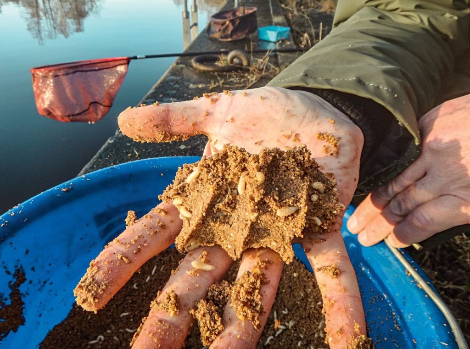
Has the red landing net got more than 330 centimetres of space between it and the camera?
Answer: No.
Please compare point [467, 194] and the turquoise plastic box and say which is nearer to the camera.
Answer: point [467, 194]
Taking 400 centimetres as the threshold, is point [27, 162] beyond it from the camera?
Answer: No.
